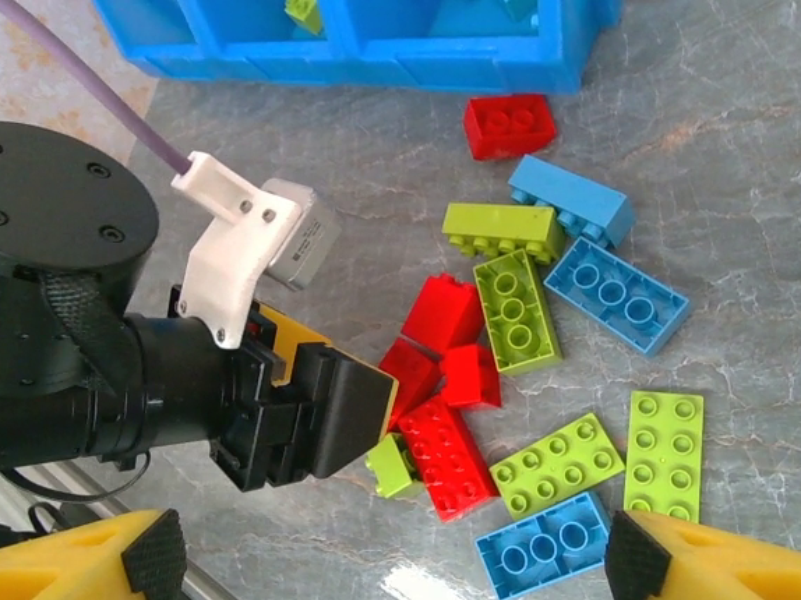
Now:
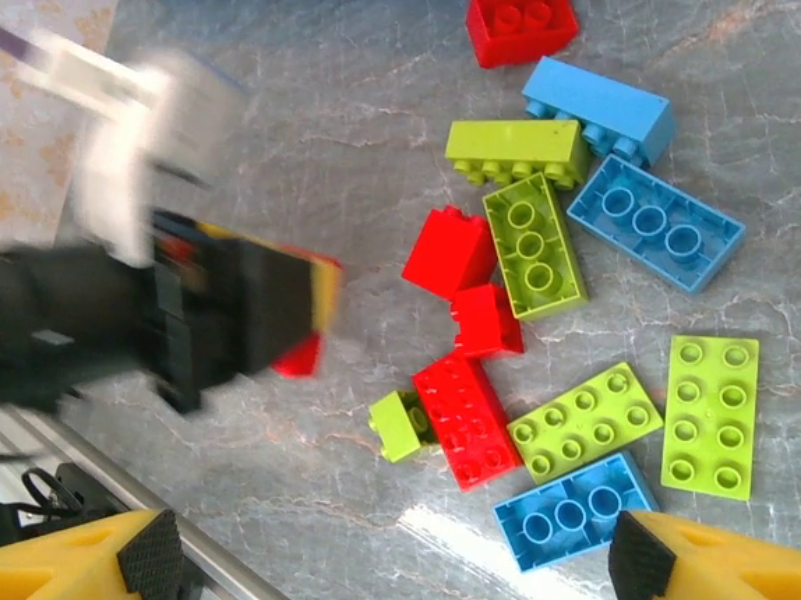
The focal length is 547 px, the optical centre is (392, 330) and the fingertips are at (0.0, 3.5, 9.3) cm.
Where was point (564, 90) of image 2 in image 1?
[543, 182]
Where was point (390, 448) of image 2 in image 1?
[383, 485]
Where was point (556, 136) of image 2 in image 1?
[535, 219]
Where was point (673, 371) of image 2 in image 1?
[632, 422]
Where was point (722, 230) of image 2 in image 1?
[671, 303]
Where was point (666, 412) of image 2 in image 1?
[627, 457]
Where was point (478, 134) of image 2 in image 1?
[471, 214]
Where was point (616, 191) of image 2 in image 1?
[585, 267]
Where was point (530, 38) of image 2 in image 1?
[517, 138]
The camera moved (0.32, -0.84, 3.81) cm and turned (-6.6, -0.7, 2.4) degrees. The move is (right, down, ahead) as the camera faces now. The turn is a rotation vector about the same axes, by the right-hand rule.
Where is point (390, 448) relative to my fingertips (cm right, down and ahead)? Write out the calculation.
In image 1: (383, 485)
Lens distortion: small
Without the rotation = (383, 485) rotated by (6.6, 0.7, -2.4) degrees = (395, 419)
Parallax in y = 419 - 448 = -29 px
Pixels from centre = 419 - 330 = 89 px
Depth = (focal length * move down - pixels from centre * move ahead) / parallax = (547 * (-0.84) - 89 * 3.81) / (-29) = (-459.48 - 339.09) / (-29) = -798.57 / (-29) = 27.5 cm
Right of the camera = (x - centre x) * depth / focal length = (390 - 392) * 27.5 / 547 = -0.1 cm
Down from the camera = (y - centre y) * depth / focal length = (448 - 330) * 27.5 / 547 = 5.9 cm
Offset = (right, down, depth) - fingertips = (-0.1, 5.9, 27.5) - (0.0, 3.5, 9.3) = (-0.1, 2.4, 18.2) cm
Between the fingers? no
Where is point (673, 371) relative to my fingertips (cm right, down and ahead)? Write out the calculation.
In image 1: (632, 422)
Lens distortion: small
Without the rotation = (632, 422) rotated by (6.6, 0.7, -2.4) degrees = (639, 348)
Parallax in x = 639 - 673 = -34 px
Pixels from centre = 639 - 392 = 247 px
Depth = (focal length * move right - pixels from centre * move ahead) / parallax = (547 * 0.32 - 247 * 3.81) / (-34) = (175.04 - 941.07) / (-34) = -766.03 / (-34) = 22.5 cm
Right of the camera = (x - centre x) * depth / focal length = (673 - 392) * 22.5 / 547 = 11.6 cm
Down from the camera = (y - centre y) * depth / focal length = (371 - 330) * 22.5 / 547 = 1.7 cm
Offset = (right, down, depth) - fingertips = (11.6, 1.7, 22.5) - (0.0, 3.5, 9.3) = (11.6, -1.8, 13.2) cm
Between the fingers? no
